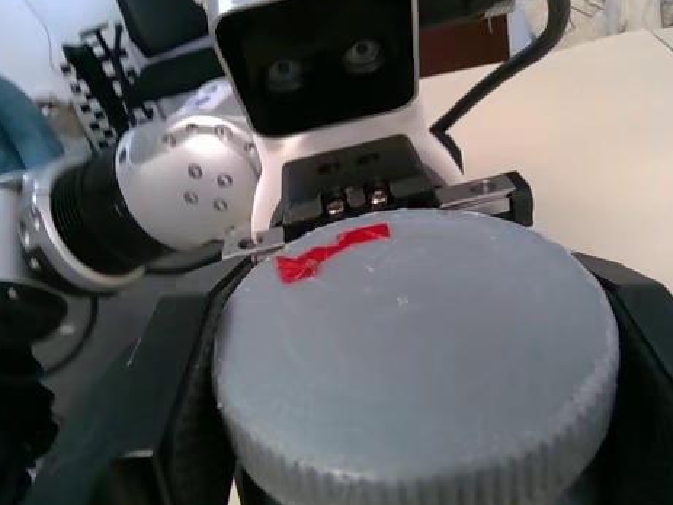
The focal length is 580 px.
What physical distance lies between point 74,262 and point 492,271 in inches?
8.81

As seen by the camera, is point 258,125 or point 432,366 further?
point 258,125

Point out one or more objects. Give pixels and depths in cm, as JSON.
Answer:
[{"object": "lid", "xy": [412, 358], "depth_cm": 6.6}]

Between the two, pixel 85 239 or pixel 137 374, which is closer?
pixel 137 374

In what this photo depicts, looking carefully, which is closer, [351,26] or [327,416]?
[327,416]

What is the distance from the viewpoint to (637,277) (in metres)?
0.078

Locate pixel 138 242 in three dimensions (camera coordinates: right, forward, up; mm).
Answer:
(-85, 251, 5)

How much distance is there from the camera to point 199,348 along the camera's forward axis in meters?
0.071

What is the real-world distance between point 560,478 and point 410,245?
0.113 ft

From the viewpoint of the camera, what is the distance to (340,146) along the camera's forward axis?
154 millimetres

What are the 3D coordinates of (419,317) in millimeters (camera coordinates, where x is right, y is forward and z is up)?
(10, 71, -8)

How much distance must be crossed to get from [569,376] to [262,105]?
9.6 centimetres

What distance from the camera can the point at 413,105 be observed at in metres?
0.150

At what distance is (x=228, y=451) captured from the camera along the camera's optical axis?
7.4 cm

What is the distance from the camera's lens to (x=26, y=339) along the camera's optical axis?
27.8cm

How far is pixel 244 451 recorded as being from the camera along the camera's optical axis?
0.065m

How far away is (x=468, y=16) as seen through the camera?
0.469 feet

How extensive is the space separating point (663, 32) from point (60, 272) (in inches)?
24.33
